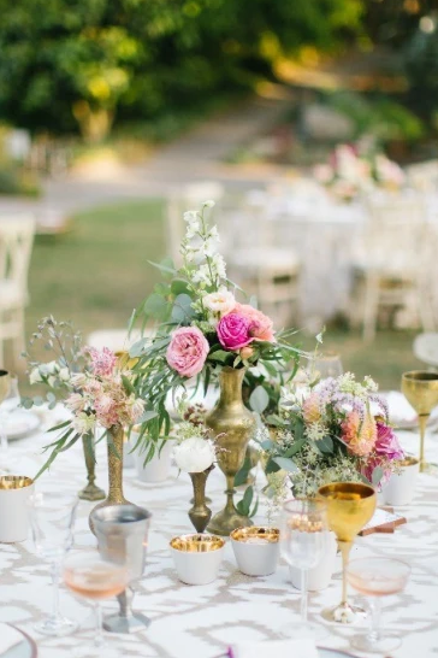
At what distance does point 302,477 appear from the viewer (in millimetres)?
1867

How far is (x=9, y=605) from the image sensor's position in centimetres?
171

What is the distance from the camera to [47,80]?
18279 mm

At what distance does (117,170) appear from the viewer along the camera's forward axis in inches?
672

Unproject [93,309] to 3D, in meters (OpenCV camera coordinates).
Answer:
(-0.90, -0.14, 7.90)

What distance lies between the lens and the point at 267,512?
2038 millimetres

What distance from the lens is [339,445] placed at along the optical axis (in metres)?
1.88

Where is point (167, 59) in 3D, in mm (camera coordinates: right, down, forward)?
(-983, -5167, 21209)

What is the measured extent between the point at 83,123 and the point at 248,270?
1219 cm

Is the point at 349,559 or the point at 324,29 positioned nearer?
the point at 349,559

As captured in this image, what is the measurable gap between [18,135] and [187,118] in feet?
21.9

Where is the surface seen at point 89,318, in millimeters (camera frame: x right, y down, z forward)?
(-891, -70, 7578)

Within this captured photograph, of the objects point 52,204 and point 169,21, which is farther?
point 169,21

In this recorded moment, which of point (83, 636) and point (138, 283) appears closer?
point (83, 636)

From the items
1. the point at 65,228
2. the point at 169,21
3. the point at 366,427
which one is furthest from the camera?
the point at 169,21

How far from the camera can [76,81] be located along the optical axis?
18.0 meters

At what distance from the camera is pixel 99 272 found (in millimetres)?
9367

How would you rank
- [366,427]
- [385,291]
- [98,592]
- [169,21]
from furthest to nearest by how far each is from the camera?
[169,21]
[385,291]
[366,427]
[98,592]

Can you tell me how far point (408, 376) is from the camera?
2335mm

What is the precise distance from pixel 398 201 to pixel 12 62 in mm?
12969

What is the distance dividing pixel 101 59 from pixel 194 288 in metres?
17.1

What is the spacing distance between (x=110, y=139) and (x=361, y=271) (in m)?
12.3

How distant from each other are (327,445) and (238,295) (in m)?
5.14
